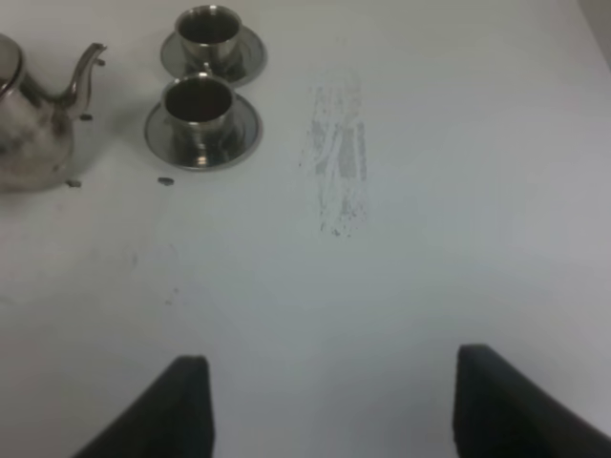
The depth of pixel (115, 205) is 44.8 cm.
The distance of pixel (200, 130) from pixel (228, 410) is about 21.1 cm.
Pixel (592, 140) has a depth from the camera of 50.4 cm.
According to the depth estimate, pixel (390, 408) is 36.0 cm from the camera.
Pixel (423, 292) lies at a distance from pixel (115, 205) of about 24.0 cm.
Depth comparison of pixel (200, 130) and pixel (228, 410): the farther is pixel (200, 130).
